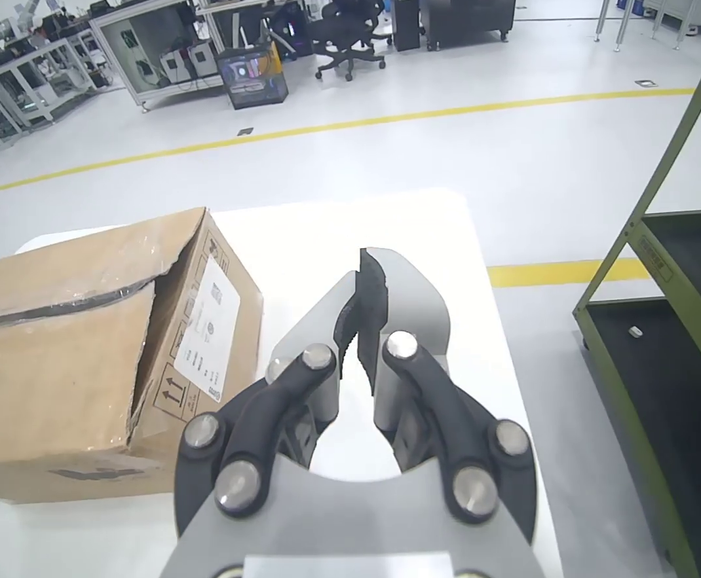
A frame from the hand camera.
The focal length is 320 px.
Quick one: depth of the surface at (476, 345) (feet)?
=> 1.2 feet
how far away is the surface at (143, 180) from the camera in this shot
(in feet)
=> 7.3 feet
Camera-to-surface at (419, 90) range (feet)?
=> 7.9 feet
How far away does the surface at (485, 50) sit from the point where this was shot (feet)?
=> 9.2 feet
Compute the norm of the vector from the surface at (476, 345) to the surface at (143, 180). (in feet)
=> 8.5 feet
